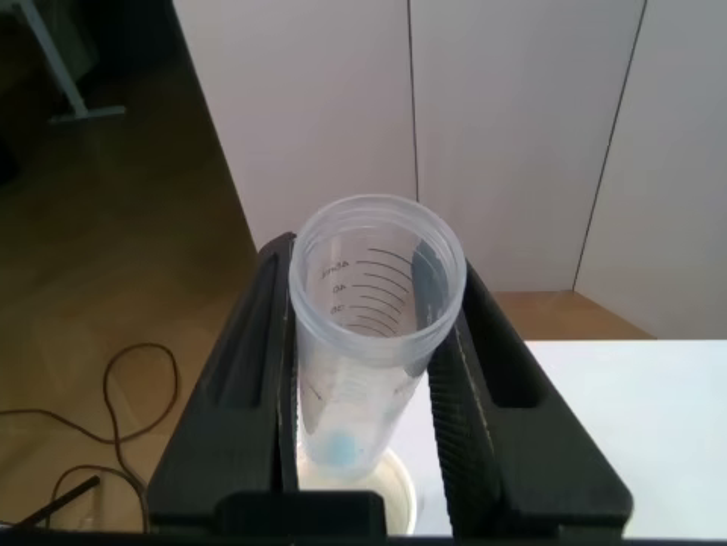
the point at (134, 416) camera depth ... 1.3 metres
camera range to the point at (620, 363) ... 0.4 metres
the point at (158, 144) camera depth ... 2.3 metres
